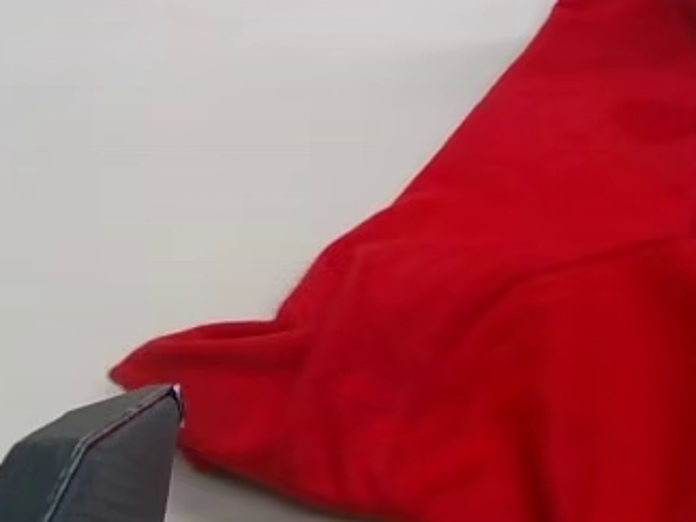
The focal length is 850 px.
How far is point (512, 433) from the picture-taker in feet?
0.59

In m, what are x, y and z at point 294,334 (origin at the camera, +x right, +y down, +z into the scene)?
(-0.012, 0.017, 0.194)

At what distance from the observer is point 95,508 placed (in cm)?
7.3

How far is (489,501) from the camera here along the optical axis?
0.17m

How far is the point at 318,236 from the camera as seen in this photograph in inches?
10.38

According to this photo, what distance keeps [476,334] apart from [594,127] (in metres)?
0.15

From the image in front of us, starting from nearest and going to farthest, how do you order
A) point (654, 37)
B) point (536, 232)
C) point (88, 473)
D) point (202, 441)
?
point (88, 473) < point (202, 441) < point (536, 232) < point (654, 37)

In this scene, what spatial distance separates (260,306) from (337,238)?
0.04m

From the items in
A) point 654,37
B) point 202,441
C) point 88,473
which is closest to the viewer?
point 88,473

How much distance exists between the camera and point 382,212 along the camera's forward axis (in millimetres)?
260

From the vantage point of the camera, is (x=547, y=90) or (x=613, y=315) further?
(x=547, y=90)

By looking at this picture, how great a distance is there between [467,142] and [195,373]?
0.15 m

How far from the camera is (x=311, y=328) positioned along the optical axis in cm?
19.8

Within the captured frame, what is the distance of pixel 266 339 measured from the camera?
0.633ft

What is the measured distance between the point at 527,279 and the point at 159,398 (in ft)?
0.41

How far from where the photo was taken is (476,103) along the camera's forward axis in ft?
1.14

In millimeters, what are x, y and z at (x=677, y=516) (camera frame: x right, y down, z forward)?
(67, 52, 164)

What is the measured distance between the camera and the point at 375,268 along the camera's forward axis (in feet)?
0.68

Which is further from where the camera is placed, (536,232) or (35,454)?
(536,232)

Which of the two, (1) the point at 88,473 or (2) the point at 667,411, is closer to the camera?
(1) the point at 88,473

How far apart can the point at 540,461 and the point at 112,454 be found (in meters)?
0.12

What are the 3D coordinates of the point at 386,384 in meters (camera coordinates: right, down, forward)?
(0.009, 0.028, 0.187)
